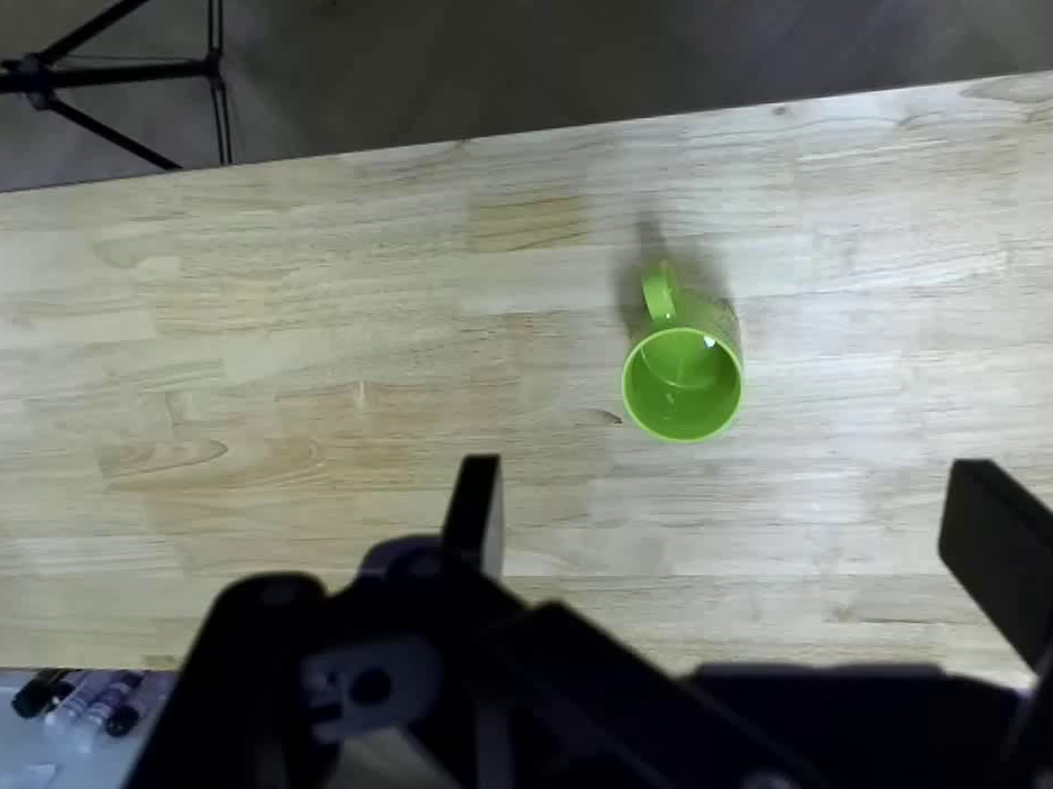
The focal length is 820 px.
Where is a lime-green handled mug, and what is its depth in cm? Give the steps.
Location: (681, 386)
Opposite edges: (670, 440), (699, 296)
Size in pixels = √((699 − 670)² + (440 − 296)²) = 147 px
Physical size ≈ 10.9 cm
Distance = focal length × physical size ÷ size in pixels = 820 × 10.9 ÷ 147 = 60.8 cm
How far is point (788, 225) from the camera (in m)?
0.605
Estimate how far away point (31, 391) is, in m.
0.780
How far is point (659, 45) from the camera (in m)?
1.331
